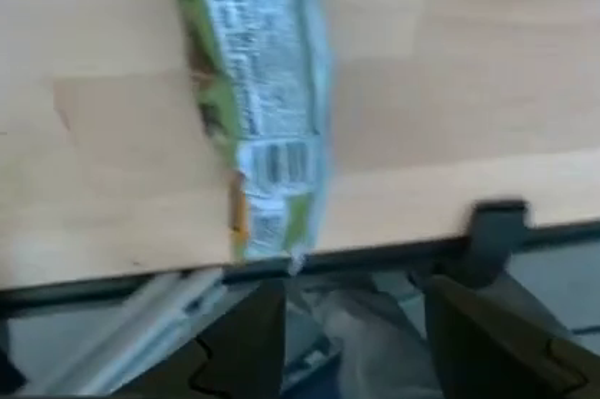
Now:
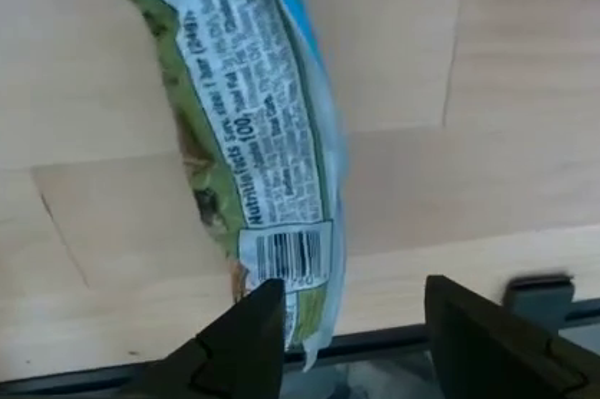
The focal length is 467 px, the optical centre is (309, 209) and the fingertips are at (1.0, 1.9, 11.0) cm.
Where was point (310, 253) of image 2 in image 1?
[300, 162]
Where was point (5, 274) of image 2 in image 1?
[22, 185]
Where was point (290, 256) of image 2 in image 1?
[282, 164]
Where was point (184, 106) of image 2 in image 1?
[195, 20]
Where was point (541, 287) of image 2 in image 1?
[501, 211]
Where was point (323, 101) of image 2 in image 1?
[316, 20]
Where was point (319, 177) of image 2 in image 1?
[309, 93]
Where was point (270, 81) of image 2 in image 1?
out of view
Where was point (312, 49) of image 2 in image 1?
out of view
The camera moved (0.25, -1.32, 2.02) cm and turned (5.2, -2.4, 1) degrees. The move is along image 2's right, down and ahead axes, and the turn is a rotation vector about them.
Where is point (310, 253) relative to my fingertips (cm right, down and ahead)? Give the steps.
Match in image 1: (300, 162)
Lens distortion: small
Corrected for the turn = (300, 162) rotated by (-5.2, 2.4, -1) degrees = (319, 205)
Parallax in y = 205 - 253 = -48 px
Pixels from centre = 205 - 209 = -4 px
Depth = (focal length · move down - pixels from centre · move ahead) / parallax = (467 · (-1.32) - (-4) · 2.02) / (-48) = (-616.44 - (-8.08)) / (-48) = -608.36 / (-48) = 12.7 cm
Right of the camera = (x - centre x) · depth / focal length = (310 - 309) · 12.7 / 467 = 0.0 cm
Down from the camera = (y - centre y) · depth / focal length = (253 - 209) · 12.7 / 467 = 1.2 cm
From the fingertips = (right, down, depth) - fingertips = (0.0, 1.2, 12.7) - (1.0, 1.9, 11.0) = (-1.0, -0.7, 1.7) cm
Is that point where the fingertips would close? no
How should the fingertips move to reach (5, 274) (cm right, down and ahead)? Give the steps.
Match in image 1: (22, 185)
Lens distortion: small
Corrected for the turn = (22, 185) rotated by (-5.2, 2.4, -1) degrees = (48, 232)
Parallax in x = 48 - 5 = 43 px
Pixels from centre = 48 - 309 = -261 px
Depth = (focal length · move right - pixels from centre · move ahead) / parallax = (467 · 0.25 - (-261) · 2.02) / 43 = (116.75 - (-527.22)) / 43 = 643.97 / 43 = 15.0 cm
Right of the camera = (x - centre x) · depth / focal length = (5 - 309) · 15.0 / 467 = -9.8 cm
Down from the camera = (y - centre y) · depth / focal length = (274 - 209) · 15.0 / 467 = 2.1 cm
From the fingertips = (right, down, depth) - fingertips = (-9.8, 2.1, 15.0) - (1.0, 1.9, 11.0) = (-10.8, 0.2, 4.0) cm
Is that point where the fingertips would close? no
